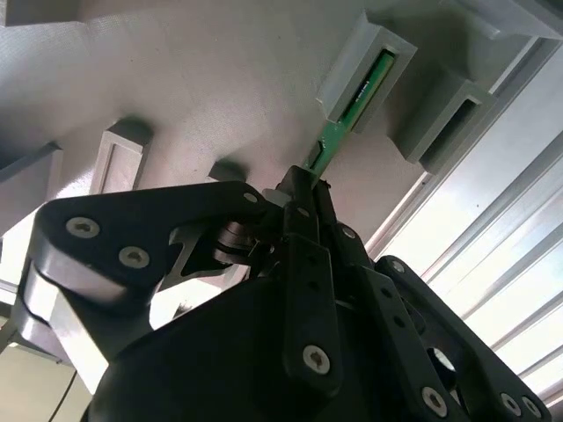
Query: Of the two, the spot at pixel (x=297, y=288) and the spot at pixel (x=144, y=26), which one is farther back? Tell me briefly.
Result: The spot at pixel (x=144, y=26) is further away.
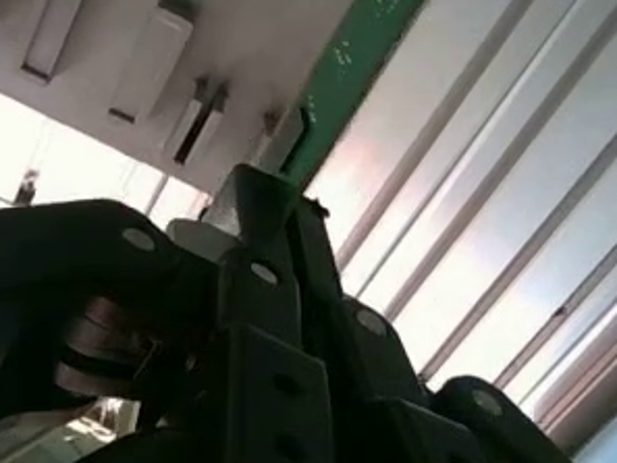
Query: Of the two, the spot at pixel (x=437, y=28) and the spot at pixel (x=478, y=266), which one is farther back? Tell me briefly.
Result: The spot at pixel (x=478, y=266) is further away.
